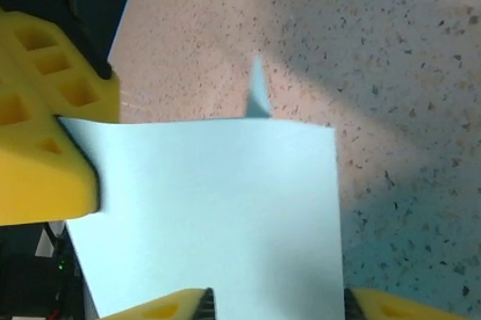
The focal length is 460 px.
### Does the direction the gripper faces take it within 0.98 cm of the paper at pixel (223,209)? (yes/no)
No

### Distance from the jaw tips to the paper at pixel (223,209) along the approach axis? Answer in centimetres.
1.0

